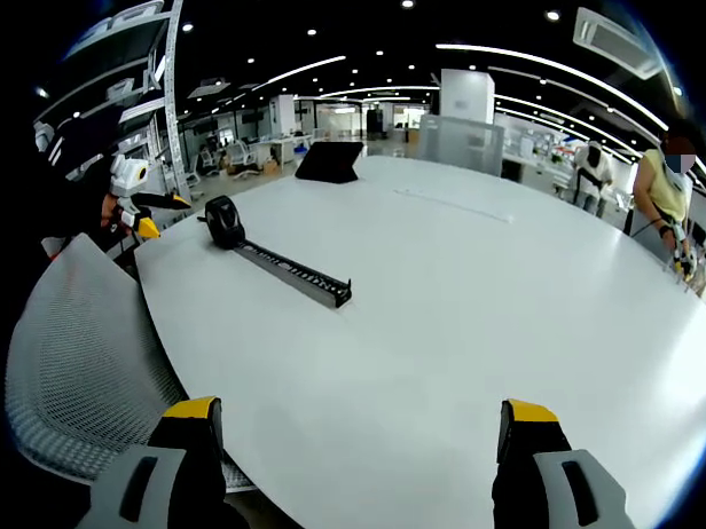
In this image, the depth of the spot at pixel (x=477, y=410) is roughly 14.0 cm.
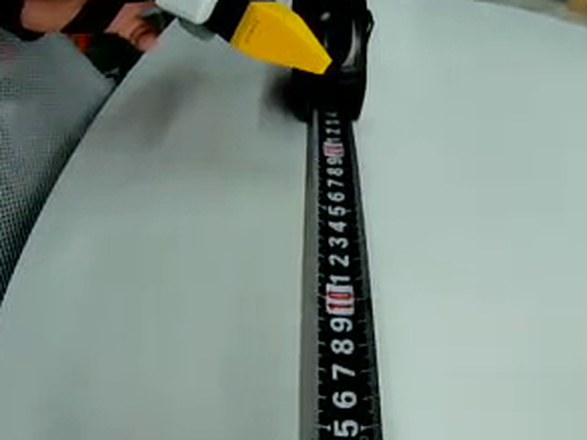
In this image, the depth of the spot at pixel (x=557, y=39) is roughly 41.0 cm.
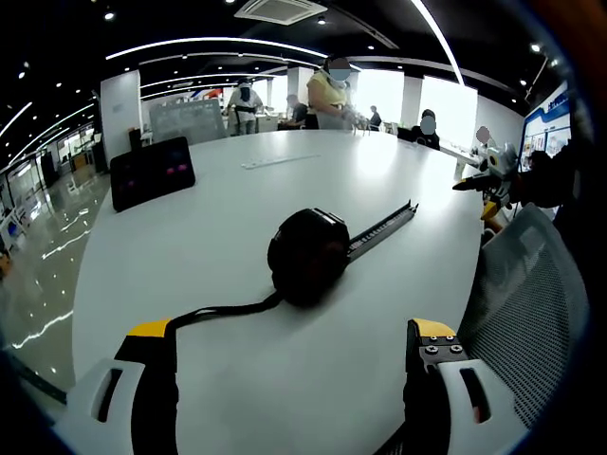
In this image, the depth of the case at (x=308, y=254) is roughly 17.0 cm.
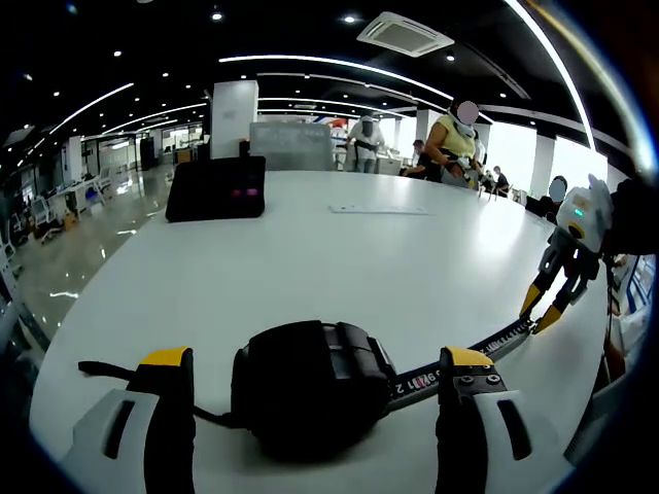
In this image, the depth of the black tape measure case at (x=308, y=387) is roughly 7.1 cm.
